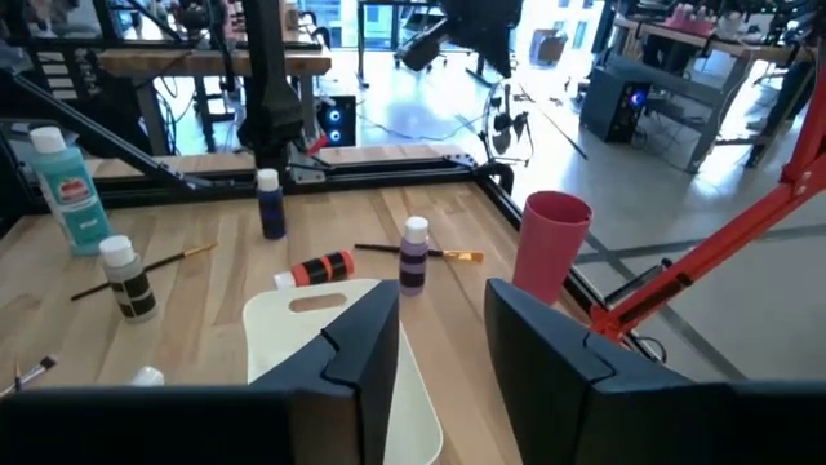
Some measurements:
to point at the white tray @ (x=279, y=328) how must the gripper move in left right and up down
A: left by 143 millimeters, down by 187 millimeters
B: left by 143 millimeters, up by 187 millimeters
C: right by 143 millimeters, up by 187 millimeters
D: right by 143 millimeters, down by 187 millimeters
A
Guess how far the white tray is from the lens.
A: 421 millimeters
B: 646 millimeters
A
